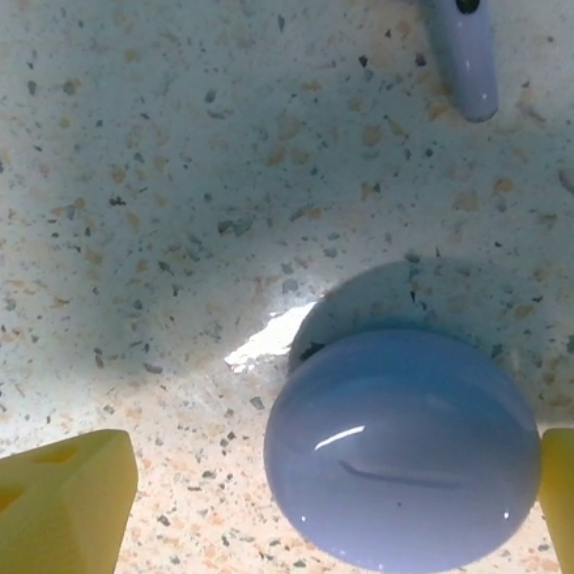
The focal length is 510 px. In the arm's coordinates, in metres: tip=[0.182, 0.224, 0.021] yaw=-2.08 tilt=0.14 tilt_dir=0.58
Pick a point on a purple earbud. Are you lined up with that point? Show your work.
Purple earbud: pixel (456, 25)
Where the gripper would land: (335, 455)
Gap right in the image ≈ 0.016 m
Gap up in the image ≈ 0.071 m
Image right, in the arm's axes = (cos(yaw), sin(yaw)) = (cos(-2.08), sin(-2.08)) = (-0.487, -0.873)
Image up, in the arm's axes = (-sin(yaw), cos(yaw)) = (0.873, -0.487)
Move = gap right × image right + gap up × image up = 0.016 × (-0.487, -0.873) + 0.071 × (0.873, -0.487) = (0.054, -0.049) m
Target = tip + move = (0.182, 0.224) + (0.054, -0.049) = (0.236, 0.175) m
Distance to move = √(0.054² + (-0.049)²) = 0.073 m
Lined up (within 0.02 m)? 0.073 ≥ 0.02, so no
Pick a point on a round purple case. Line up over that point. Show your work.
Round purple case: pixel (402, 450)
Where the gripper would land: (335, 455)
Gap right in the image ≈ 0.011 m
Gap up in the image ≈ 0.006 m
Image right, in the arm's axes = (cos(yaw), sin(yaw)) = (cos(-2.08), sin(-2.08)) = (-0.487, -0.873)
Image up, in the arm's axes = (-sin(yaw), cos(yaw)) = (0.873, -0.487)
Move = gap right × image right + gap up × image up = 0.011 × (-0.487, -0.873) + 0.006 × (0.873, -0.487) = (0.000, -0.013) m
Target = tip + move = (0.182, 0.224) + (0.000, -0.013) = (0.182, 0.211) m
Distance to move = √(0.000² + (-0.013)²) = 0.013 m
Lined up before moving (within 0.02 m)? 0.013 < 0.02, so yes
